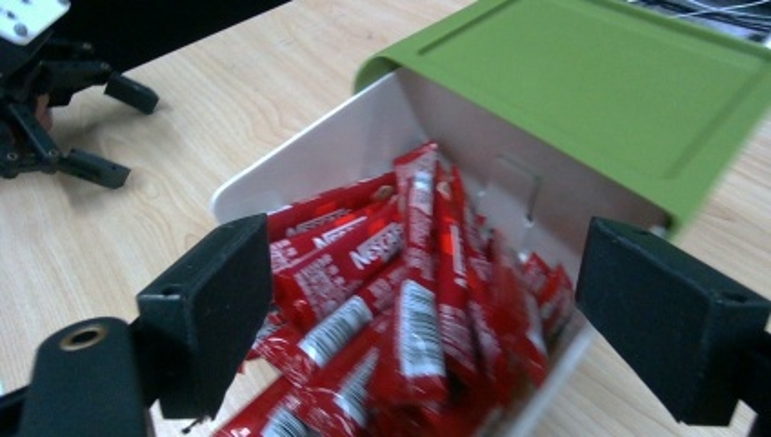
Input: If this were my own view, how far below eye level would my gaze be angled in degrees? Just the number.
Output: 53
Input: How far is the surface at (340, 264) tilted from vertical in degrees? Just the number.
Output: 49
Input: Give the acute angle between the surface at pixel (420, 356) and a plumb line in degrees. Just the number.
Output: 76
